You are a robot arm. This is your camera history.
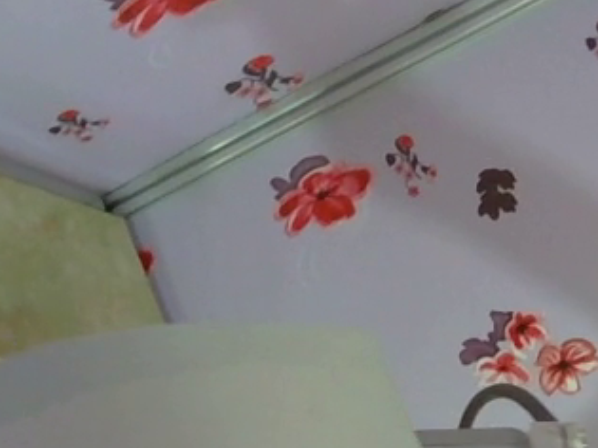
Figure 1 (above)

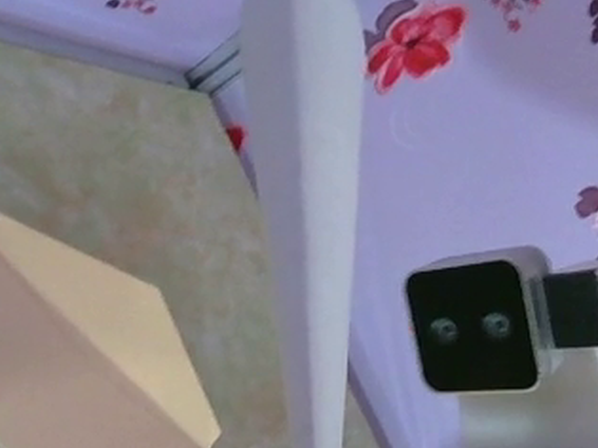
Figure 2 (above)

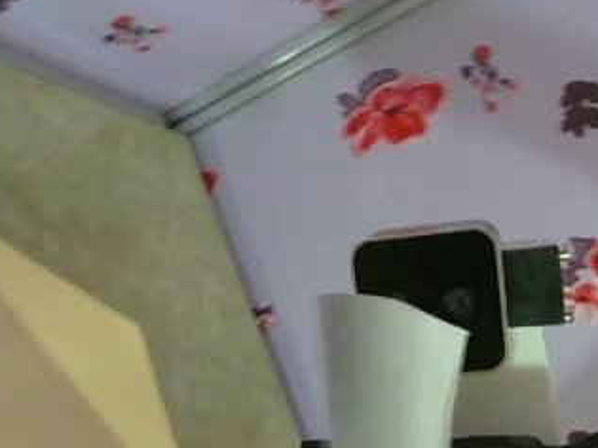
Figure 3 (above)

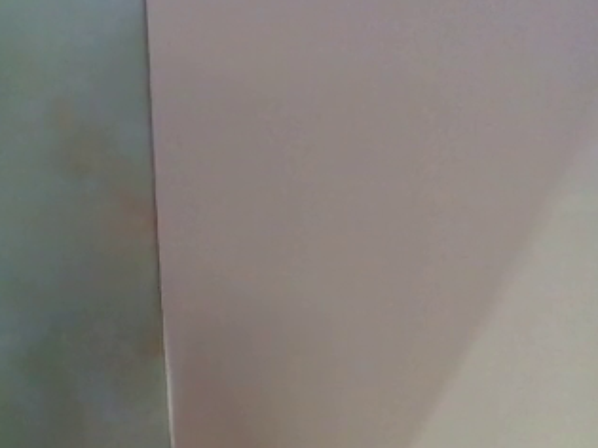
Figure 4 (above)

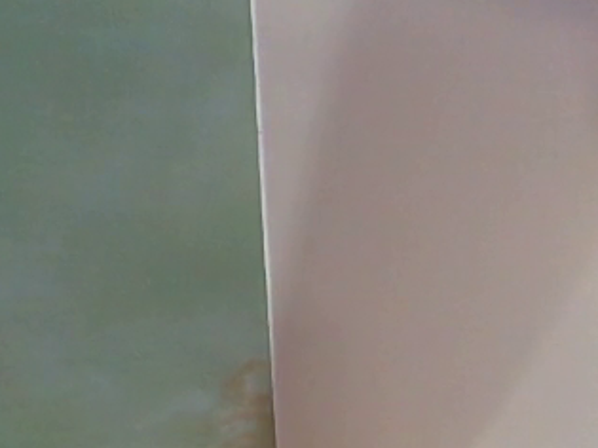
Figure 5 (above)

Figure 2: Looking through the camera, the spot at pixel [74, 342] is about 49 centimetres away.
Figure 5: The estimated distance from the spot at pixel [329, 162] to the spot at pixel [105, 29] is 3 centimetres.
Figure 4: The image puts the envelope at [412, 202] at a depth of 11 centimetres.
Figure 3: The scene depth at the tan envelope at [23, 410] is 44 centimetres.
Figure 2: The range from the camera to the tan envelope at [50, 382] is 45 centimetres.
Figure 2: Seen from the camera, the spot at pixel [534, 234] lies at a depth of 74 centimetres.
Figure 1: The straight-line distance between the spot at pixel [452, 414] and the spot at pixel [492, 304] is 13 centimetres.
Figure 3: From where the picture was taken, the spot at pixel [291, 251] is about 84 centimetres away.
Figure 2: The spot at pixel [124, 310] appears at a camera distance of 52 centimetres.
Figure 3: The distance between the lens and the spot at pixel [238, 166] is 87 centimetres.
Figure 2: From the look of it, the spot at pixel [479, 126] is 76 centimetres from the camera.
